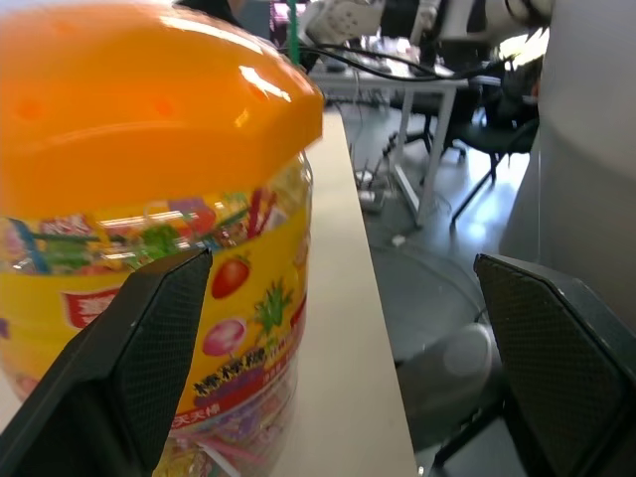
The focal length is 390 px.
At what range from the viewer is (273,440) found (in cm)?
19.0

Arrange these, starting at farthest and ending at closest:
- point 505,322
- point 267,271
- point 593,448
point 267,271 > point 505,322 > point 593,448

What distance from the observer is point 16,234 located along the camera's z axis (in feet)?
0.302

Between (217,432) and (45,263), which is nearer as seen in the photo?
(45,263)

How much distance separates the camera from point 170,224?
10.2 cm

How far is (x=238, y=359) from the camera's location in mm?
133

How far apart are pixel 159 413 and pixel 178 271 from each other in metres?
0.026

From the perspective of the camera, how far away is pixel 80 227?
0.093 m

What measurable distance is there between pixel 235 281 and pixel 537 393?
8.2 centimetres

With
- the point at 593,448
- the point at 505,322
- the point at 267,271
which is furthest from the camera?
the point at 267,271

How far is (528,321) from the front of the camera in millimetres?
79

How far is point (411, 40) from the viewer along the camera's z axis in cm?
38.4

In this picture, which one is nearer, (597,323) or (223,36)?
(597,323)

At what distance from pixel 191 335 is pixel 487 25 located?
1.295 ft

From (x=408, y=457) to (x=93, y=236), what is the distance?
0.212m

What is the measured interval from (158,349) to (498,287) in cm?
7.4

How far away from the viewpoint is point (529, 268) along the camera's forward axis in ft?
0.264

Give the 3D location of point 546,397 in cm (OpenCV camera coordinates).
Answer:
(4.3, 2.9, 7.2)

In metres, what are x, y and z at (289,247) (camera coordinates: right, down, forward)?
(-0.009, 0.003, 0.131)

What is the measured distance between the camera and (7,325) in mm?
106

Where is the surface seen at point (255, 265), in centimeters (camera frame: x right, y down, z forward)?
(-1.9, 0.8, 12.1)

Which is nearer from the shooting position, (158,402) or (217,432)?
(158,402)
